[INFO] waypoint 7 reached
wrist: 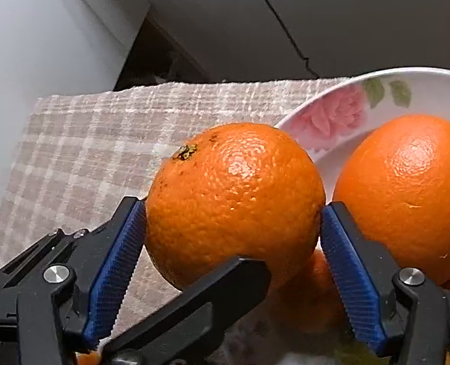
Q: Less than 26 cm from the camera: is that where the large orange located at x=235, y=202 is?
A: yes
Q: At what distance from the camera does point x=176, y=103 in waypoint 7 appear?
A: 27.3 cm
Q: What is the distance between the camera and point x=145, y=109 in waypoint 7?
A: 28.9 cm
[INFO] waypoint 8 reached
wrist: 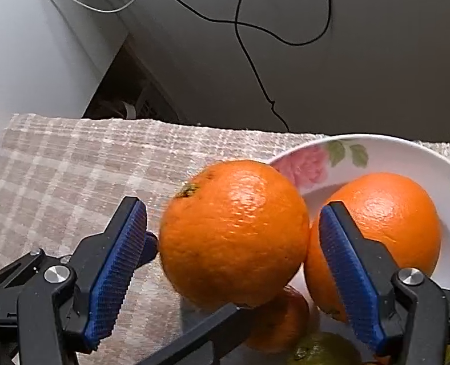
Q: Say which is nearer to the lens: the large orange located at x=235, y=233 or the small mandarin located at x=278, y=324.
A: the large orange
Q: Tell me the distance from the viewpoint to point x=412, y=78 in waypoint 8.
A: 50.6 cm
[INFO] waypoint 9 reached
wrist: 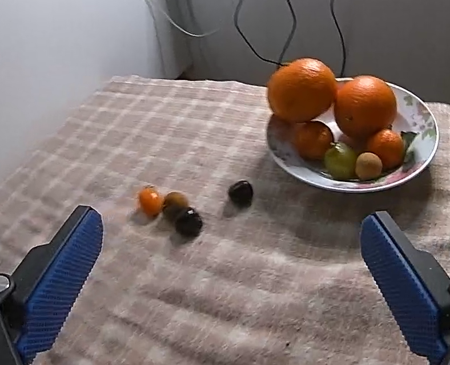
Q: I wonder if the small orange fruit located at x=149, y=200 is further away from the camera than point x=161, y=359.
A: yes
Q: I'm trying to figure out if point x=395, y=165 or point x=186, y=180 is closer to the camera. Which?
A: point x=395, y=165
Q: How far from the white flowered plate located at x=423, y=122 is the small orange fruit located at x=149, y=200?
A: 29.2 cm
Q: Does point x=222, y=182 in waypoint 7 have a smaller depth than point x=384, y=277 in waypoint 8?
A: no
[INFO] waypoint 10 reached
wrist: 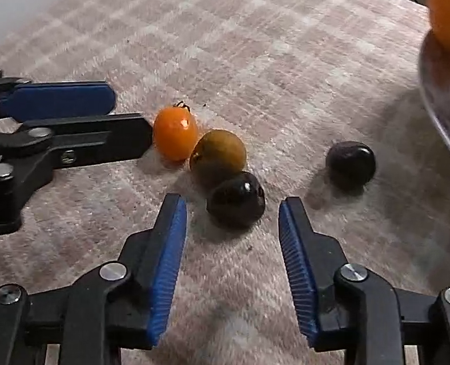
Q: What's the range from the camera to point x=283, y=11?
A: 25.0 cm
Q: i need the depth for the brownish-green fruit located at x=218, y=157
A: 16.3 cm
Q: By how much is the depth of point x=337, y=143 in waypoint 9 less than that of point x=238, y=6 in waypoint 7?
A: 20.7 cm
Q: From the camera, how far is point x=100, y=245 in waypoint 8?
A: 9.3 cm
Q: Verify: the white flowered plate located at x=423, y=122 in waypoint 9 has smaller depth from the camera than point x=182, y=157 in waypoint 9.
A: yes
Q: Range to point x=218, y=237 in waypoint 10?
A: 16.1 cm
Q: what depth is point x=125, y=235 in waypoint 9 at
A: 33.8 cm
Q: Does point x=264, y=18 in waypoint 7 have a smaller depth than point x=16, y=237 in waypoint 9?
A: no
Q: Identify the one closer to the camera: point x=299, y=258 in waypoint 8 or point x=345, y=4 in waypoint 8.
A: point x=299, y=258 in waypoint 8
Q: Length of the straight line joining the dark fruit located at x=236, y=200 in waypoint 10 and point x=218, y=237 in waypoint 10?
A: 2.2 cm
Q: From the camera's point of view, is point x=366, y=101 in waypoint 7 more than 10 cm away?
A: yes
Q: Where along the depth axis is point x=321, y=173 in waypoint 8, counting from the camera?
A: 20.4 cm
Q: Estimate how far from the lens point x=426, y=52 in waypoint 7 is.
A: 50.1 cm
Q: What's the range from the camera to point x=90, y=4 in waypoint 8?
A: 51.5 cm
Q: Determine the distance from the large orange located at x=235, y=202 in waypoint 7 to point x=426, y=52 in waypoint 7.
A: 56.2 cm
